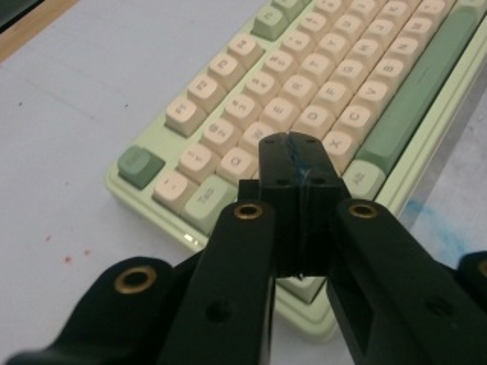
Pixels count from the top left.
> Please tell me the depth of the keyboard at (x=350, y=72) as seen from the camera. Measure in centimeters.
18.2 cm
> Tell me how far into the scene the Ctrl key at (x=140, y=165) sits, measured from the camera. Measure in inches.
6.7 in
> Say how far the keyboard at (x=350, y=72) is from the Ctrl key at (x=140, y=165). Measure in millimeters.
123 mm
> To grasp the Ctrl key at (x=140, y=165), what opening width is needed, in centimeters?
2.0 cm
